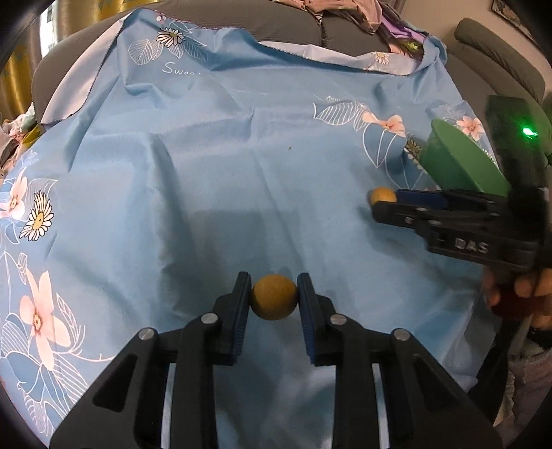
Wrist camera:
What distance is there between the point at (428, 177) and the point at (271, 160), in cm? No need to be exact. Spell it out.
Eighteen centimetres
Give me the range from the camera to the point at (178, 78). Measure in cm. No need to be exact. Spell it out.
Twenty-nine centimetres
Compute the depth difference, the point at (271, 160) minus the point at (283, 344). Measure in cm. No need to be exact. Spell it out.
Nine centimetres
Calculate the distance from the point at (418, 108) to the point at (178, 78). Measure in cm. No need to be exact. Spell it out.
Sixty-six centimetres
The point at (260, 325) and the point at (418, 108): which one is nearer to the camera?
The point at (260, 325)
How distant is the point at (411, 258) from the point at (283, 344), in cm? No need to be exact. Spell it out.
Fourteen centimetres
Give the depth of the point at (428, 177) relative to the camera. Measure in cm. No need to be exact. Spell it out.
Twenty centimetres
